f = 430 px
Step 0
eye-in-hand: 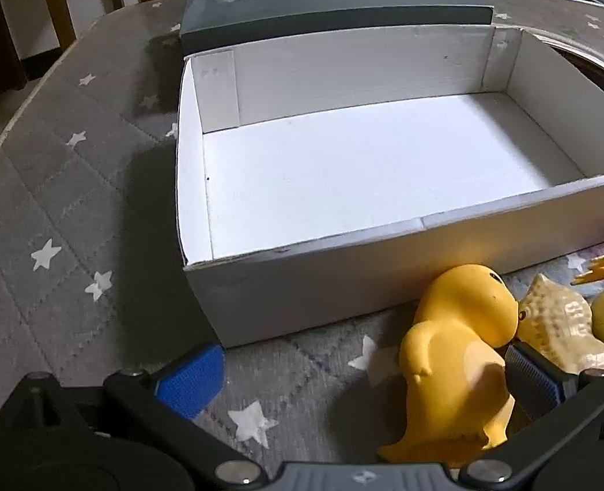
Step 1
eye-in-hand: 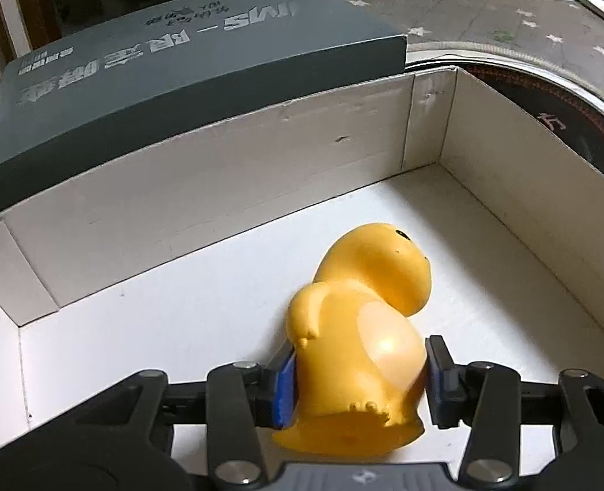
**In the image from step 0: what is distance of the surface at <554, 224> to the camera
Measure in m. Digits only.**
0.188

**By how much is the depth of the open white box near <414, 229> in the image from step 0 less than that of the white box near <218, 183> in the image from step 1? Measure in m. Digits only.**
0.034

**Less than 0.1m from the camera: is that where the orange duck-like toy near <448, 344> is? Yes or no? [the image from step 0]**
No

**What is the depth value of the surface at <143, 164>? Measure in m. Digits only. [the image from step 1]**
0.173

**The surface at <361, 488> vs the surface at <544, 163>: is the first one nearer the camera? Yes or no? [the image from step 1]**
Yes

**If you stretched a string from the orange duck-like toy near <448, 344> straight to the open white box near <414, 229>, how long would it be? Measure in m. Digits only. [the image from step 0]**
0.047

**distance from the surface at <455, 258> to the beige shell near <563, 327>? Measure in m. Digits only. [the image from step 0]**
0.060

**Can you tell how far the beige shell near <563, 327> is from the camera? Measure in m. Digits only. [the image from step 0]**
0.160

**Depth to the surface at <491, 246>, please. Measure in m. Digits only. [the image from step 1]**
0.206

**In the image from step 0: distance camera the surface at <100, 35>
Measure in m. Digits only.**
0.508

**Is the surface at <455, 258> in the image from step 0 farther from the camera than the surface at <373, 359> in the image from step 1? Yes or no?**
Yes

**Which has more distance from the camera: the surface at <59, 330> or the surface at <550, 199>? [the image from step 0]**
surface at <59, 330>

